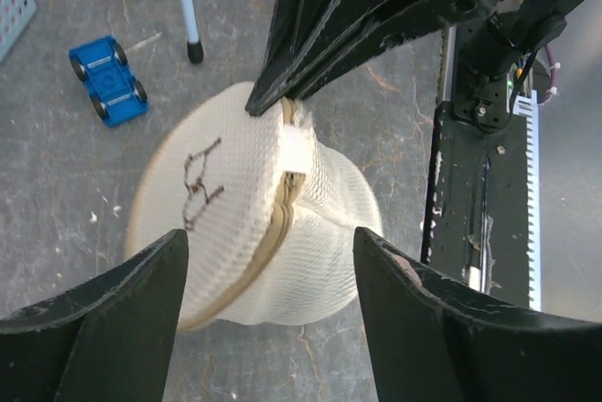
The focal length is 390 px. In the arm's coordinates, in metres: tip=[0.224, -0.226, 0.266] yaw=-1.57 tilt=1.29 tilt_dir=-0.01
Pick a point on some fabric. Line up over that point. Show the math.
Fabric: pixel (266, 196)
Going straight down, the gripper lands at: (267, 255)
Offset right in the picture ≈ 0.000 m
Offset up in the picture ≈ 0.024 m
Picture right, in the arm's axes = (cos(yaw), sin(yaw)) = (cos(-1.57), sin(-1.57)) = (0.001, -1.000)
Picture up, in the arm's axes = (-sin(yaw), cos(yaw)) = (1.000, 0.001)
Move = offset right * picture right + offset up * picture up = 0.000 * (0.001, -1.000) + 0.024 * (1.000, 0.001) = (0.024, 0.000) m
Goal = tip + move = (0.224, -0.226) + (0.024, 0.000) = (0.248, -0.226) m
Distance to move = sqrt(0.024^2 + 0.000^2) = 0.024 m
Already lined up (within 0.02 m)? 0.024 >= 0.02, so no
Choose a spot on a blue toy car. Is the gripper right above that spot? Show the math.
Blue toy car: pixel (117, 94)
Going straight down, the gripper lands at: (267, 255)
Offset right in the picture ≈ -0.167 m
Offset up in the picture ≈ 0.230 m
Picture right, in the arm's axes = (cos(yaw), sin(yaw)) = (cos(-1.57), sin(-1.57)) = (0.001, -1.000)
Picture up, in the arm's axes = (-sin(yaw), cos(yaw)) = (1.000, 0.001)
Move = offset right * picture right + offset up * picture up = -0.167 * (0.001, -1.000) + 0.230 * (1.000, 0.001) = (0.230, 0.167) m
Goal = tip + move = (0.224, -0.226) + (0.230, 0.167) = (0.454, -0.059) m
Distance to move = sqrt(0.230^2 + 0.167^2) = 0.284 m
Lined up (within 0.02 m)? 0.284 >= 0.02, so no
